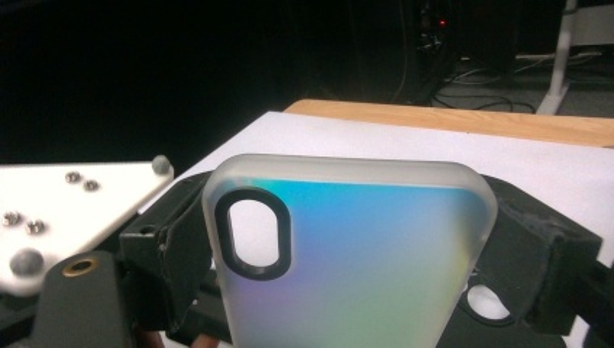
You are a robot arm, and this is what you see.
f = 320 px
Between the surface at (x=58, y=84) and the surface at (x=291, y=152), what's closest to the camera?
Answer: The surface at (x=291, y=152).
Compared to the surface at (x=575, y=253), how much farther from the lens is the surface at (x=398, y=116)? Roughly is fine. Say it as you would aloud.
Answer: Nineteen inches.
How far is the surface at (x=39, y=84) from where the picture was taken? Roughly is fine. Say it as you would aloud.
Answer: Thirty-one inches.
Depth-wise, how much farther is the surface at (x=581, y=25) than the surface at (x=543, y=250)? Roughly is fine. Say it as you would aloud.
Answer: Forty-eight inches.
